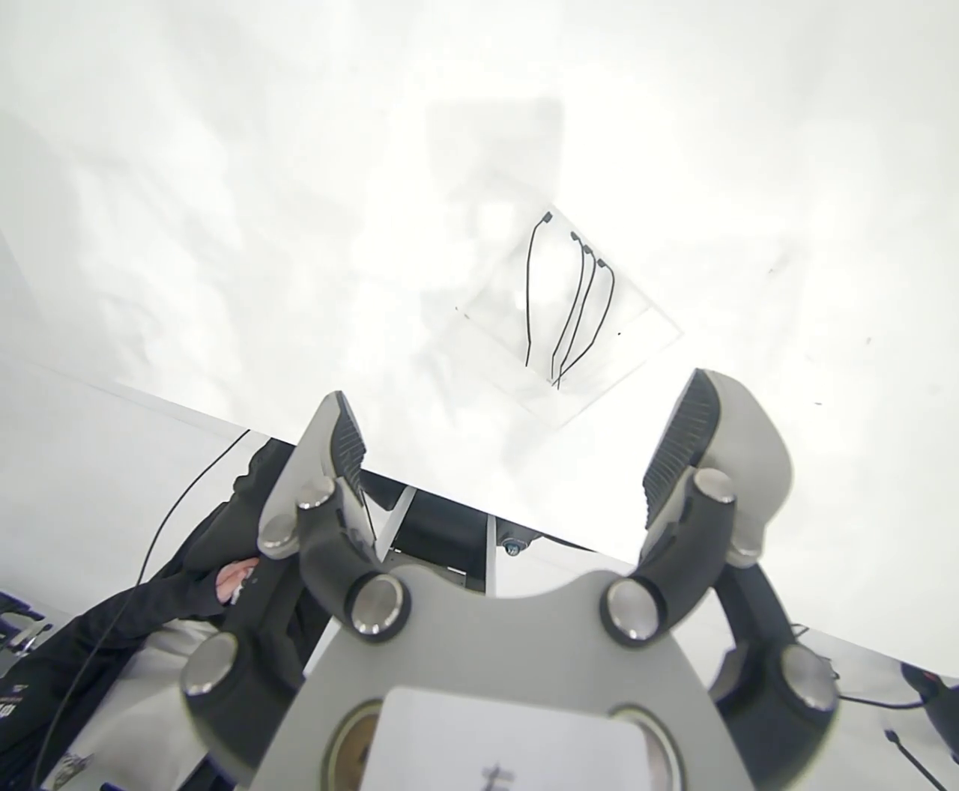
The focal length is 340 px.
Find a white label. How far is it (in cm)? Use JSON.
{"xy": [434, 740], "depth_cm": 4.3}
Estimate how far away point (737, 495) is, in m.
0.078
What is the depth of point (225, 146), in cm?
18.1
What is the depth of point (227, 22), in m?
0.153
